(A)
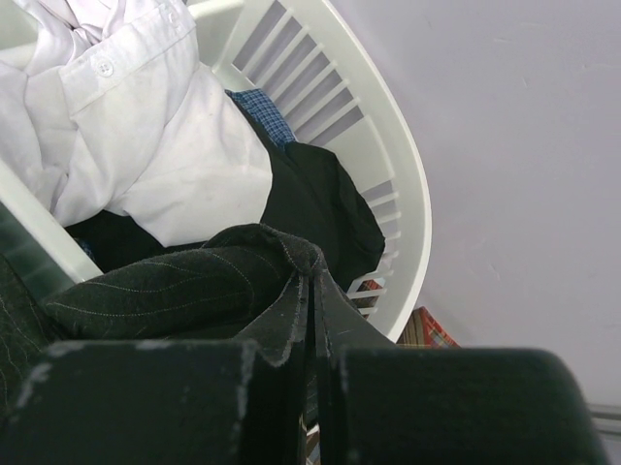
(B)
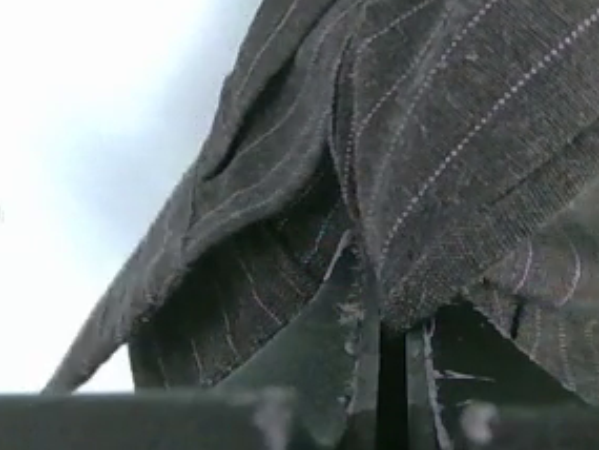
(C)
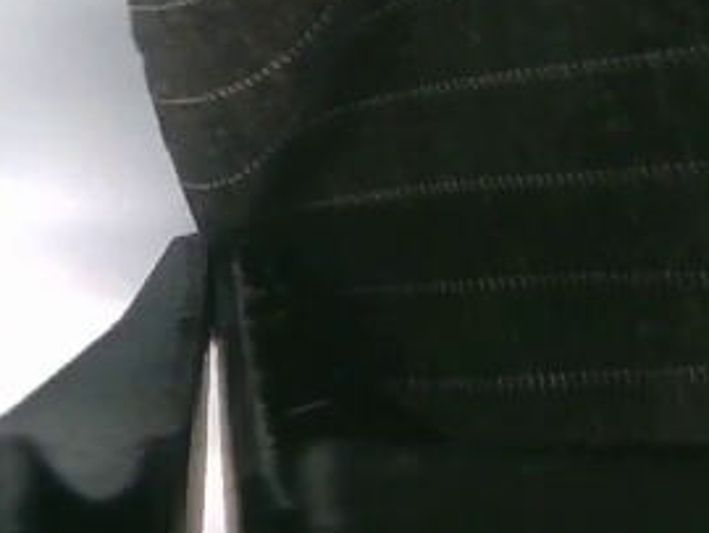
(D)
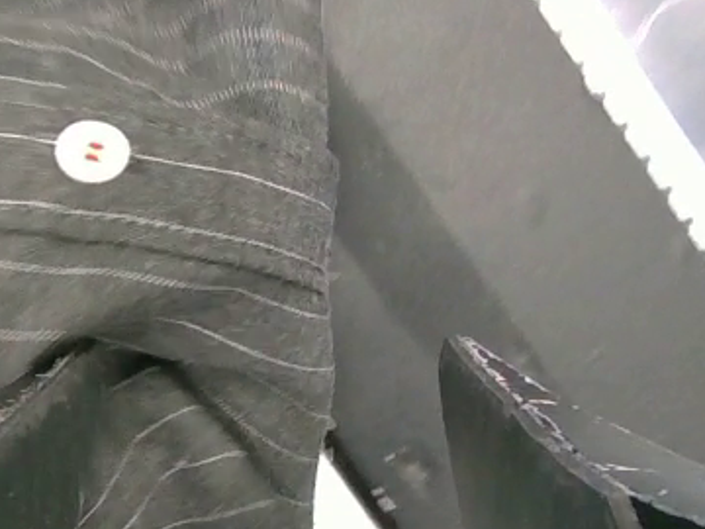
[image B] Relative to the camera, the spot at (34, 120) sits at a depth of 29 centimetres.
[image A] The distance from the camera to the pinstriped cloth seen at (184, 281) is 15 centimetres.
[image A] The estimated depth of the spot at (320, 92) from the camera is 42 centimetres.
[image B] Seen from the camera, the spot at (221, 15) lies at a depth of 26 centimetres.
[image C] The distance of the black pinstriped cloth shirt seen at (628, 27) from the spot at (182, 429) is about 7 centimetres.
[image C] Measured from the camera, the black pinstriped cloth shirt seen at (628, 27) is 12 centimetres away.
